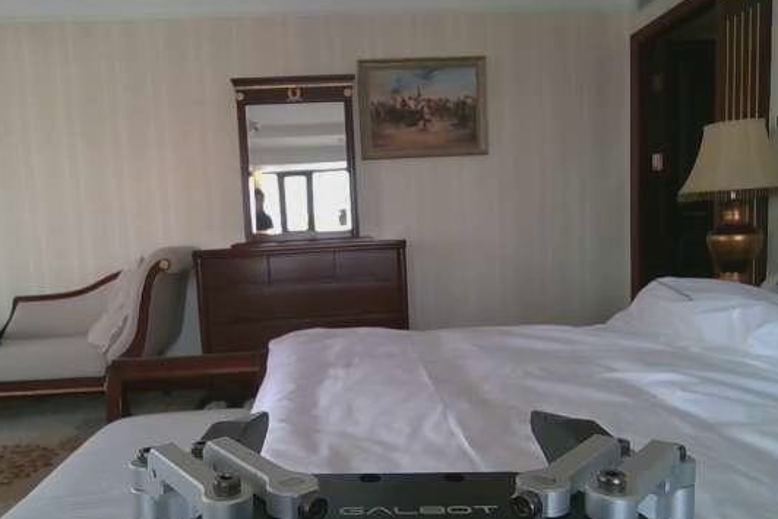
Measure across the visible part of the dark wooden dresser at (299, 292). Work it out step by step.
Actual span: about 114.1 cm
Edge pixels: (199, 301), (406, 283)
Span in pixels = sqrt((406 - 199)^2 + (301 - 283)^2) = 208 px
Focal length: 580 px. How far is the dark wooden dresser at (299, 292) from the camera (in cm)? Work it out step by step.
Depth = focal length * actual span / span in pixels = 580 * 114.1 / 208 = 318.2 cm
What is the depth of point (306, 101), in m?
3.50
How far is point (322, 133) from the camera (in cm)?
353.5
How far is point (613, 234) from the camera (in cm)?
378.7
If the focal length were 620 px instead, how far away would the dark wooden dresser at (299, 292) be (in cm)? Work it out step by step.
Depth = focal length * actual span / span in pixels = 620 * 114.1 / 208 = 340.1 cm
